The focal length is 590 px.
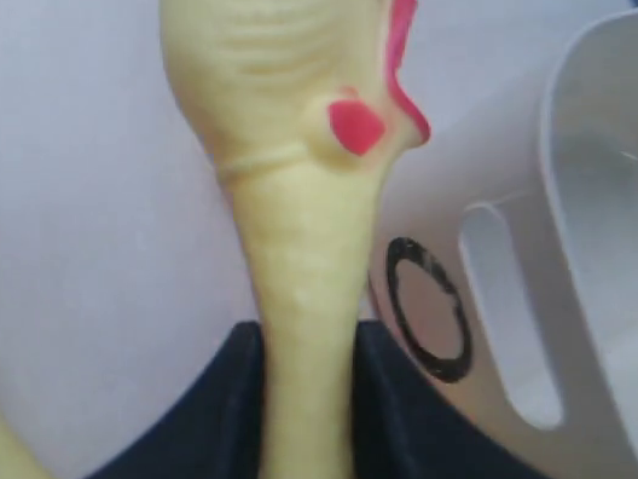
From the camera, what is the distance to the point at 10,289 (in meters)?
0.24

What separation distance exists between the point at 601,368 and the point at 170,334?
0.17 meters

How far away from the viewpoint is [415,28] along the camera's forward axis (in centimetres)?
35.0

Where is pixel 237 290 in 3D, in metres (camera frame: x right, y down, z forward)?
(-0.039, 0.024, 0.282)

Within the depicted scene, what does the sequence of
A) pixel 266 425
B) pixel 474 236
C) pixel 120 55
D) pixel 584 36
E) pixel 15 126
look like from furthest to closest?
1. pixel 120 55
2. pixel 15 126
3. pixel 474 236
4. pixel 584 36
5. pixel 266 425

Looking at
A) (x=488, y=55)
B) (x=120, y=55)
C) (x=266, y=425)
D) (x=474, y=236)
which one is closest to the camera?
(x=266, y=425)

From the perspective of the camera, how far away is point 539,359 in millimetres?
216

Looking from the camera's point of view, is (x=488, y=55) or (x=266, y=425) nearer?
(x=266, y=425)

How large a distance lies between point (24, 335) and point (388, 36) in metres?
0.21

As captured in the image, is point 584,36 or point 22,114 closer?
point 584,36

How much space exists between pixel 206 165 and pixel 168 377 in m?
0.10

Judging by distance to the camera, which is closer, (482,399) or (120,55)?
(482,399)

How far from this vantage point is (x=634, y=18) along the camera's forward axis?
20.0cm

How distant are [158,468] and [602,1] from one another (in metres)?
0.45

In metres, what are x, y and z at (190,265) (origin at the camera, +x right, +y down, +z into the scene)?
(-0.059, 0.012, 0.275)

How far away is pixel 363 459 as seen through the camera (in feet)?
0.24

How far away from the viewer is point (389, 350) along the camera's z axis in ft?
0.32

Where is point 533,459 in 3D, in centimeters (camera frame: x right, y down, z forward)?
(7.9, 8.0, 22.8)

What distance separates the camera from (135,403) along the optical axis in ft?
0.84

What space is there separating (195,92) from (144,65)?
206 millimetres

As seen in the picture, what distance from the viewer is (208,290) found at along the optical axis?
10.89 inches

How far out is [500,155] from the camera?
20.2 centimetres

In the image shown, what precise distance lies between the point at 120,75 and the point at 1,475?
0.563 ft
